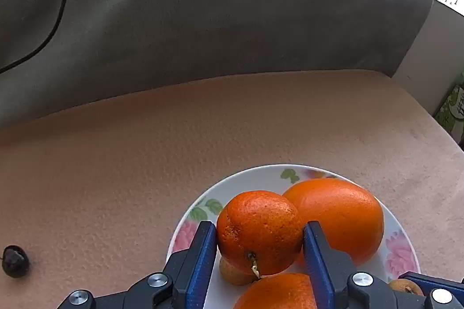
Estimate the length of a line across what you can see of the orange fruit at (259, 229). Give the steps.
Actual size ≈ 3.6 cm
Edge pixels: (255, 271), (263, 191)
Apparent size = √((263 − 255)² + (271 − 191)²) = 80 px
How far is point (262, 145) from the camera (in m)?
0.27
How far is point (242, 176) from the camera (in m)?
0.20
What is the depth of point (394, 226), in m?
0.20
